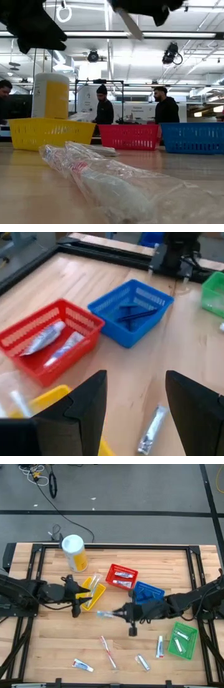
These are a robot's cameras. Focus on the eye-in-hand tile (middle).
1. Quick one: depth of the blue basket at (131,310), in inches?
about 17.8 inches
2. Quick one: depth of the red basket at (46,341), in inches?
about 14.1 inches
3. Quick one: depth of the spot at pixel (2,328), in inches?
about 15.9 inches
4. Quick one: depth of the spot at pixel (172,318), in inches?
about 17.9 inches
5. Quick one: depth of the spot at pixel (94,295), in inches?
about 19.8 inches
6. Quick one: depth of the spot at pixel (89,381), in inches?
about 3.6 inches
